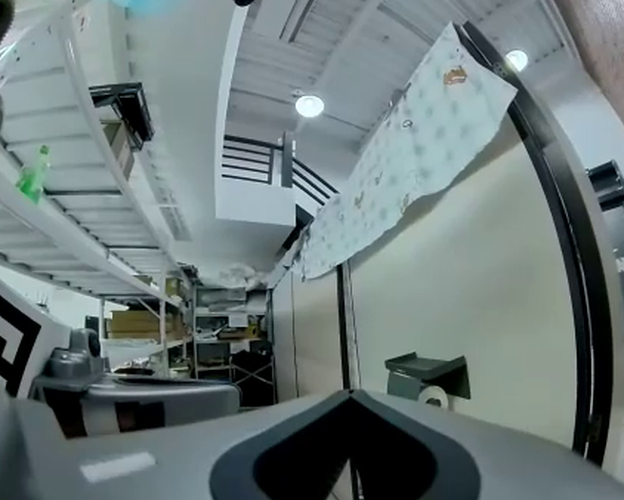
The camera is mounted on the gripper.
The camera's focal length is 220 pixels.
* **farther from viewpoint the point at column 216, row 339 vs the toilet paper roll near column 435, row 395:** The point at column 216, row 339.
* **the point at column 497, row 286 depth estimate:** 11.7 inches.
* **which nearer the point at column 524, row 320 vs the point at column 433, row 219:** The point at column 524, row 320.
